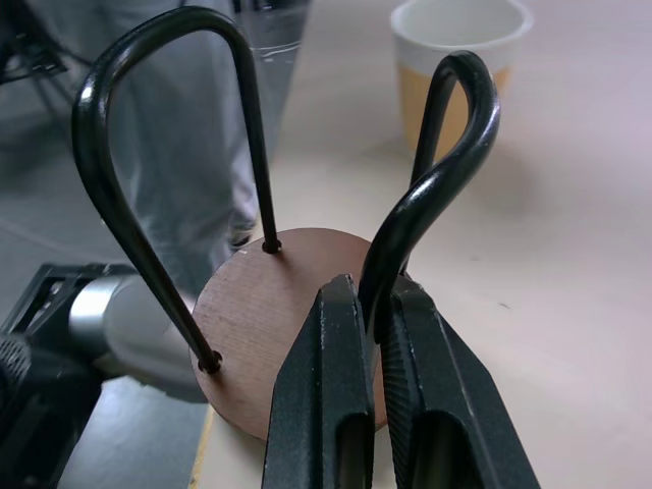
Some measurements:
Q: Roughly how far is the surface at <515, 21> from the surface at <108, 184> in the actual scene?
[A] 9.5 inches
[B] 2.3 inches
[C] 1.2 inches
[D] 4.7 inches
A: A
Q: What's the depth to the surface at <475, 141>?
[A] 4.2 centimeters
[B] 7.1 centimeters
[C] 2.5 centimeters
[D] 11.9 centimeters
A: B
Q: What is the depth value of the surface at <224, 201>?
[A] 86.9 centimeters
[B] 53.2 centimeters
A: A
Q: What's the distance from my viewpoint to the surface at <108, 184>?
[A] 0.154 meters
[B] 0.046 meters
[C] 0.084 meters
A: C
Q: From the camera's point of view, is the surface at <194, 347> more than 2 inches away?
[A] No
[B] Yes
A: B
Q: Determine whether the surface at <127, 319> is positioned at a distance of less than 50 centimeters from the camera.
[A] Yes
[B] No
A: A
